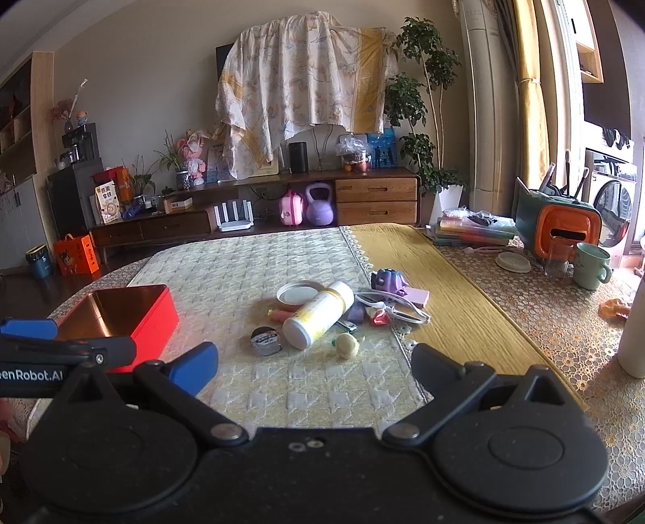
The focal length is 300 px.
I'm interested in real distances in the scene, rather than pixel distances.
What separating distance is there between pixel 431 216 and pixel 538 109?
98.3 cm

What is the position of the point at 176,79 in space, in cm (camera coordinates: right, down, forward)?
(-103.5, -145.0, 169.8)

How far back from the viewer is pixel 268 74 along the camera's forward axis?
1630 mm

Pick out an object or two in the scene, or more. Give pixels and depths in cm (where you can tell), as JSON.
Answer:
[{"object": "tape measure", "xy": [265, 341], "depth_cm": 36.8}, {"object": "white bottle", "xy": [319, 315], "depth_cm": 36.9}, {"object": "green mug", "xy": [591, 266]}, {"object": "orange box", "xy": [562, 234], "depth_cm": 46.7}, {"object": "quilted table cover", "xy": [282, 262], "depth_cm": 61.9}, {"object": "cream ball", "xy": [348, 345], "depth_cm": 34.1}]

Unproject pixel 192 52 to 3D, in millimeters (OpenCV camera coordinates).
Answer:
(-909, -1624, 1604)

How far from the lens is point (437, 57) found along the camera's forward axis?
1373 millimetres

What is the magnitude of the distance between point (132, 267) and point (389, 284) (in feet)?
2.15

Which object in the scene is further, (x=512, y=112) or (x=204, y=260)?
(x=512, y=112)

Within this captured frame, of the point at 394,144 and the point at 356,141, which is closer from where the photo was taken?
the point at 356,141

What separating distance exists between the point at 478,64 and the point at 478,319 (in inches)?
68.91

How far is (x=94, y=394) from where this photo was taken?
0.217ft

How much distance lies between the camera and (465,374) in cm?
8.0

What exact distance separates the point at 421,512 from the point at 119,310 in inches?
21.67

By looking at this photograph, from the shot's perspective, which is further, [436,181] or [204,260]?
[436,181]

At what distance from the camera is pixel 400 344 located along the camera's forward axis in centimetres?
36.1

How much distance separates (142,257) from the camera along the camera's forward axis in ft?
6.59

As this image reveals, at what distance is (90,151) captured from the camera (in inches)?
74.44

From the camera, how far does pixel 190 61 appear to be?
163.8cm
